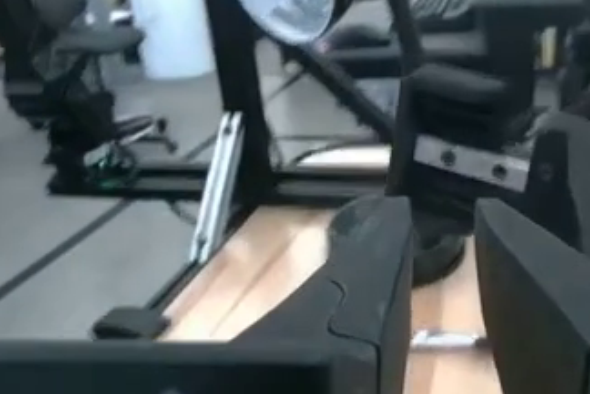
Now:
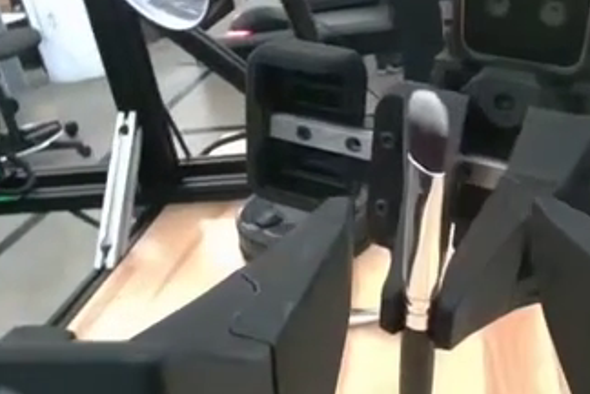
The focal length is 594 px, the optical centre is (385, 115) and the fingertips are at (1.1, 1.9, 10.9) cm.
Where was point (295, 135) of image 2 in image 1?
[439, 159]
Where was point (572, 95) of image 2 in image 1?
out of view
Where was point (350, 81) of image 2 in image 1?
[499, 110]
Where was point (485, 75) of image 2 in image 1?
out of view
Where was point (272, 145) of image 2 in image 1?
[413, 166]
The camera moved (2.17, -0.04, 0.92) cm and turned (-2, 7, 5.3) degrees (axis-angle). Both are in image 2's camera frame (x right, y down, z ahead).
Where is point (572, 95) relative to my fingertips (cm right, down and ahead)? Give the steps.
Same point in image 1: out of view, so can't triangulate
Depth by eye ≈ 19.7 cm
Right of the camera = (x − centre x) × depth ÷ focal length = (572 − 385) × 19.7 ÷ 594 = 6.2 cm
Down from the camera = (y − centre y) × depth ÷ focal length = (95 − 115) × 19.7 ÷ 594 = -0.7 cm
From the fingertips = (right, down, depth) − fingertips = (6.2, -0.7, 19.7) − (1.1, 1.9, 10.9) = (5.1, -2.6, 8.8) cm
Between the fingers? no
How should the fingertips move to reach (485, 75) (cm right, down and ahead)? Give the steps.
Same point in image 1: out of view, so can't triangulate
Depth by eye ≈ 19.9 cm
Right of the camera = (x − centre x) × depth ÷ focal length = (485 − 385) × 19.9 ÷ 594 = 3.4 cm
Down from the camera = (y − centre y) × depth ÷ focal length = (75 − 115) × 19.9 ÷ 594 = -1.3 cm
From the fingertips = (right, down, depth) − fingertips = (3.4, -1.3, 19.9) − (1.1, 1.9, 10.9) = (2.3, -3.2, 9.0) cm
Between the fingers? no
